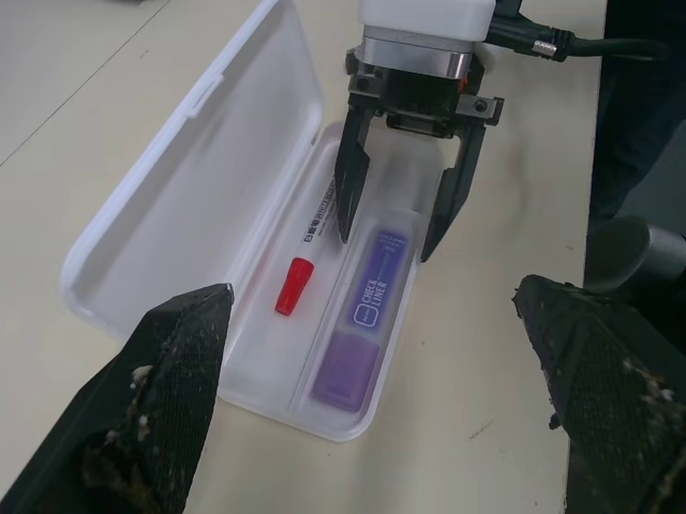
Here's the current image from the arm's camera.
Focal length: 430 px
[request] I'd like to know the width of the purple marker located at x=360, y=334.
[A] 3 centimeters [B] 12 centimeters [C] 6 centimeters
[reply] A
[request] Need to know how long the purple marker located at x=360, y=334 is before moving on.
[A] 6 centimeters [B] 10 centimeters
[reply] B
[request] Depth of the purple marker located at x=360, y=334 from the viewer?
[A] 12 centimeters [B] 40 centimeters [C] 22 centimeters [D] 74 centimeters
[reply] C
